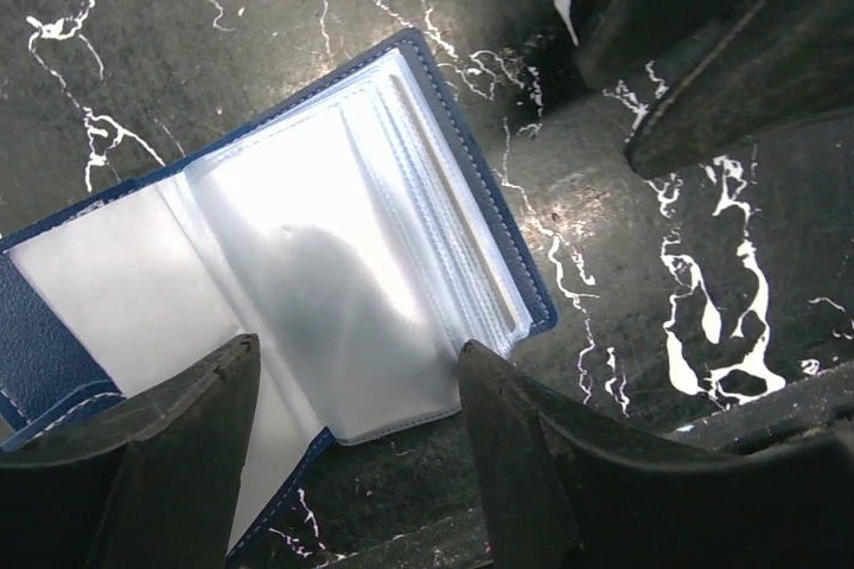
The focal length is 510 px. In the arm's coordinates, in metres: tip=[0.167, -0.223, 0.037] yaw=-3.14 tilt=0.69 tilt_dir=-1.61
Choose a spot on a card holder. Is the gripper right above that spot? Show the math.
Card holder: at (323, 236)
Going straight down, the gripper lands at: (355, 346)
Error right in the image ≈ -0.009 m
Error up in the image ≈ 0.033 m
Image right, in the arm's axes = (cos(yaw), sin(yaw)) = (cos(-3.14), sin(-3.14)) = (-1.000, -0.002)
Image up, in the arm's axes = (-sin(yaw), cos(yaw)) = (0.002, -1.000)
Move = error right * image right + error up * image up = -0.009 * (-1.000, -0.002) + 0.033 * (0.002, -1.000) = (0.009, -0.033) m
Target = tip + move = (0.167, -0.223) + (0.009, -0.033) = (0.176, -0.256) m
Length of the move = sqrt(0.009^2 + (-0.033)^2) = 0.034 m
Lined up (within 0.02 m)? 0.034 >= 0.02, so no
